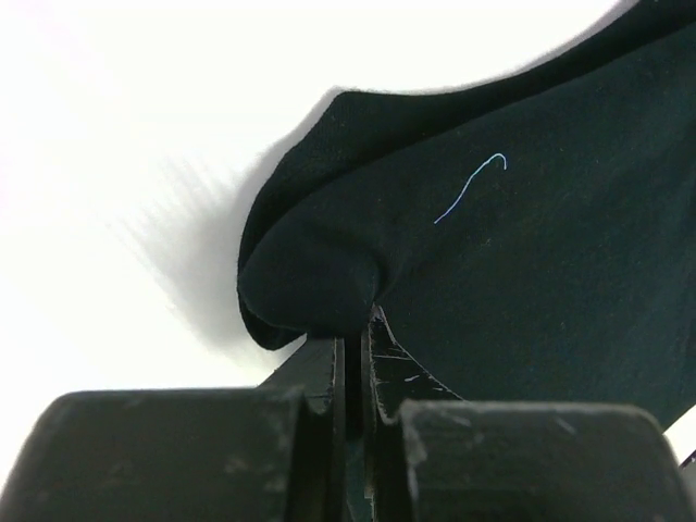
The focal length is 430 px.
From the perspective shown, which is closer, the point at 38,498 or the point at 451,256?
the point at 38,498

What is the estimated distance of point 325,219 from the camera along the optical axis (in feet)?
0.417

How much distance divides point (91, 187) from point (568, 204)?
0.169 m

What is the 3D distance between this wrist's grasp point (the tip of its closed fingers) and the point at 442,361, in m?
0.052

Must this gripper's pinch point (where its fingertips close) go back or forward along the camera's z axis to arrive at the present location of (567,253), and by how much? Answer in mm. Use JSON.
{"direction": "forward", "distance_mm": 39}

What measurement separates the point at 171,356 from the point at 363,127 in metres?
0.093

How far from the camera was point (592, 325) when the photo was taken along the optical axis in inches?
8.63

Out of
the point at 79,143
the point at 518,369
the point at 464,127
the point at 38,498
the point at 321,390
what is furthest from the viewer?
the point at 518,369

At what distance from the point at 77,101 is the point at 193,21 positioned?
3.4 centimetres

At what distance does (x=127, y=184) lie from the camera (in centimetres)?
11.0

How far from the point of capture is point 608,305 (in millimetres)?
219

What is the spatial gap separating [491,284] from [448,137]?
64mm

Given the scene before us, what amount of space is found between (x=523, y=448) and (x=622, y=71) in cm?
17.7

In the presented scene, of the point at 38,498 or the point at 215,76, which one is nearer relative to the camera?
the point at 38,498

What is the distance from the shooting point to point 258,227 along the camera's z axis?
12.5 cm

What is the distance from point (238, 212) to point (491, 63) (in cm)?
9.8

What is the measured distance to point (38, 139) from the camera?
9.9 cm

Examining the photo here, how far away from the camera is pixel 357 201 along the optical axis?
13.1cm

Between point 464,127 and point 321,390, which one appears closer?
point 321,390

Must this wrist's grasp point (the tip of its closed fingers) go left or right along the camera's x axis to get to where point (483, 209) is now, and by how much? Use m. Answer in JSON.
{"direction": "right", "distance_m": 0.047}

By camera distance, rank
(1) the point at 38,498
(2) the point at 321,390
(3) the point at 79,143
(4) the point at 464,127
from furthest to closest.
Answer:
1. (4) the point at 464,127
2. (3) the point at 79,143
3. (2) the point at 321,390
4. (1) the point at 38,498

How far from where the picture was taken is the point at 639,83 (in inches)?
6.41

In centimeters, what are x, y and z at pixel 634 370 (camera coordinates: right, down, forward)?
(17.8, 6.9, 26.6)

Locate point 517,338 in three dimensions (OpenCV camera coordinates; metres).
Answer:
(0.075, 0.035, 0.194)

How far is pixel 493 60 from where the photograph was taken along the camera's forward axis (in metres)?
0.143

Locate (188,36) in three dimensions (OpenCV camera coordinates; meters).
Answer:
(-0.041, -0.056, 0.104)

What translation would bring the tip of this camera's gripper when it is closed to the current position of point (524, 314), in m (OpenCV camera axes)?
(0.076, 0.005, 0.040)
